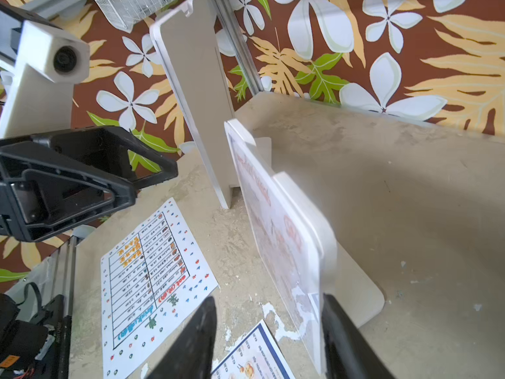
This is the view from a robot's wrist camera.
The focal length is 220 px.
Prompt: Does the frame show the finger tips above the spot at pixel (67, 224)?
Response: No.

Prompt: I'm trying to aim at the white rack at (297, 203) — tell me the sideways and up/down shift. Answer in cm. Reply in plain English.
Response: To center the white rack at (297, 203) on the tool axis, the gripper moves 1.6 cm to the right and 2.4 cm up.

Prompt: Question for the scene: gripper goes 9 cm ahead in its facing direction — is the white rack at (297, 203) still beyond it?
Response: No.

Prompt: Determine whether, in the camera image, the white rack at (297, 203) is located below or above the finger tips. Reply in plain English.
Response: In the camera image, the white rack at (297, 203) is above the finger tips.

